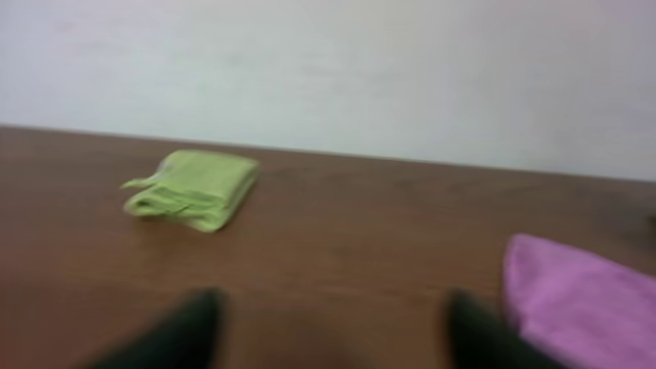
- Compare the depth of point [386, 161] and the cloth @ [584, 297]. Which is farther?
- Point [386, 161]
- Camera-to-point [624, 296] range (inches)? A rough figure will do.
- ~15 inches
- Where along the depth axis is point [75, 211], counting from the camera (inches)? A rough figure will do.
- ~16 inches
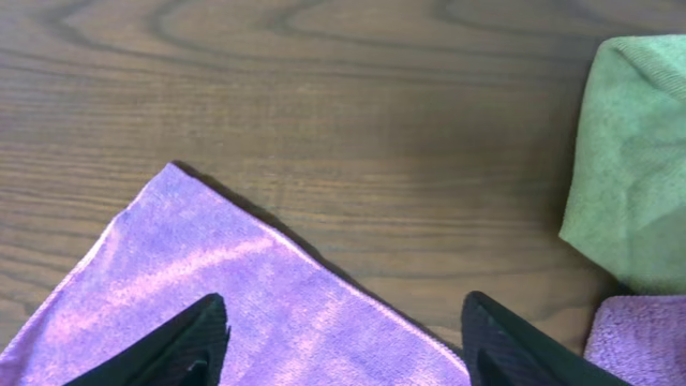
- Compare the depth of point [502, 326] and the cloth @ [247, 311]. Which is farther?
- The cloth @ [247, 311]
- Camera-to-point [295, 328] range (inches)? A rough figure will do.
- ~9 inches
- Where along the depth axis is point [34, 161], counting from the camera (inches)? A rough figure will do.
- ~11 inches
